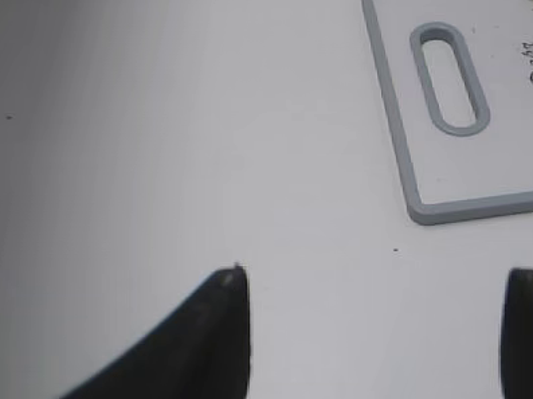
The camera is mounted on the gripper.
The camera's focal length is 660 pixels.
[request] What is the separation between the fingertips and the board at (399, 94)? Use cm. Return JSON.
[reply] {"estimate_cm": 34.3}
